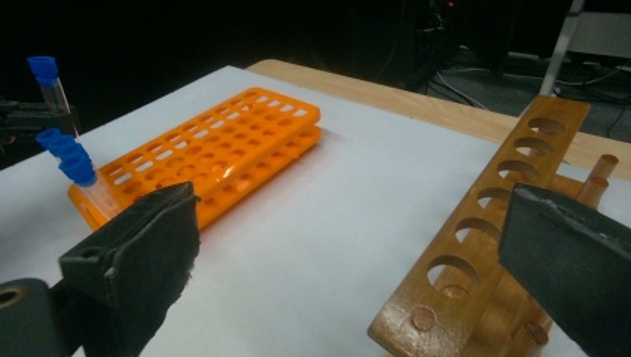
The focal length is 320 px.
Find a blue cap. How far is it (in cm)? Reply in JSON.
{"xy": [42, 63], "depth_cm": 18.4}
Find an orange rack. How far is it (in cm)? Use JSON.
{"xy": [226, 150], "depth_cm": 32.3}
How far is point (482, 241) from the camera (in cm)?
24.5
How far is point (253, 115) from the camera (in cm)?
37.2
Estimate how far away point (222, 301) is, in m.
0.25
